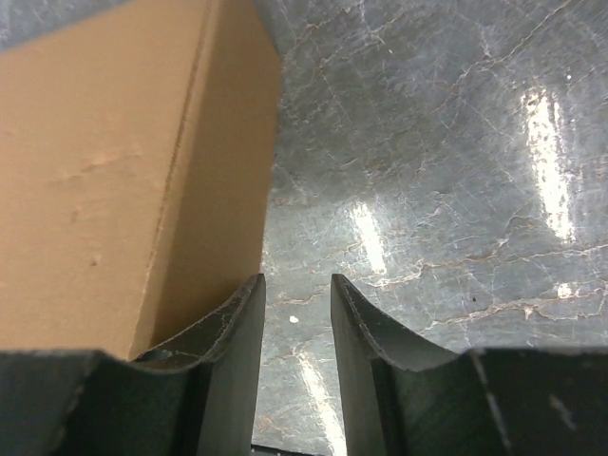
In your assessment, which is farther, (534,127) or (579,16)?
(534,127)

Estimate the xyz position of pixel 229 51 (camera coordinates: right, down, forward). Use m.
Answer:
(-0.032, -0.077, 0.161)

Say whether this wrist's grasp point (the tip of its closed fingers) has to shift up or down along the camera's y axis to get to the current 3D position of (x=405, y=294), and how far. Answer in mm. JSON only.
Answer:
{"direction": "down", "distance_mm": 21}

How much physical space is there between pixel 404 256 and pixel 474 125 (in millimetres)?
85

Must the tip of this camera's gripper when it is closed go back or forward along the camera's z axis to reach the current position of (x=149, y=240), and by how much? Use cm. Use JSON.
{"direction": "back", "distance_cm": 2.6}

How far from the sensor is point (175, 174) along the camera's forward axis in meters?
0.13

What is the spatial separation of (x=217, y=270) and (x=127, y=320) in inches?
1.53

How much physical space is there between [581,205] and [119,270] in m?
0.21

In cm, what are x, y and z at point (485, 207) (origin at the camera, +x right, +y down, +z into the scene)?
(9.8, -1.1, 19.8)

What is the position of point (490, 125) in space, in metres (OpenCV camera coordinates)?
(0.093, -0.051, 0.182)

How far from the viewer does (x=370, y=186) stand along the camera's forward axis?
22.0 centimetres

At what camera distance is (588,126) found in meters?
0.17

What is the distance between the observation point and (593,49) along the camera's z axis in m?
0.16

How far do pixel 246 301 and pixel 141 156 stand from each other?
0.235 ft

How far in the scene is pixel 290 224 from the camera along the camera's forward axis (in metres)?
0.25

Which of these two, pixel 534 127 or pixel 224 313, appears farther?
pixel 534 127

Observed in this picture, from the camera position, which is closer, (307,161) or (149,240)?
(149,240)

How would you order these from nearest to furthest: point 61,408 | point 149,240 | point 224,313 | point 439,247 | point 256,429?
point 61,408 → point 224,313 → point 149,240 → point 439,247 → point 256,429

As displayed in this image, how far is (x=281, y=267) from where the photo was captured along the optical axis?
0.892ft

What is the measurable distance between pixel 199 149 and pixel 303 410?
26.8 cm

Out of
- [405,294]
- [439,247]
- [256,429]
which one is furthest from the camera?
[256,429]

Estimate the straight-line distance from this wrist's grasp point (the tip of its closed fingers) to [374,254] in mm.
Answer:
100

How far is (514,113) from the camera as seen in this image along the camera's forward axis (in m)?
0.18

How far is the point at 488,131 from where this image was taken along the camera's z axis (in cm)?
18.4

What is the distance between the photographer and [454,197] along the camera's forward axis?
20.3cm

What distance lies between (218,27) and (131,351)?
12.9cm

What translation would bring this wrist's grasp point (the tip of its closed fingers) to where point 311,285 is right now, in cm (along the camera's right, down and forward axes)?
(0.8, 2.0, 11.9)
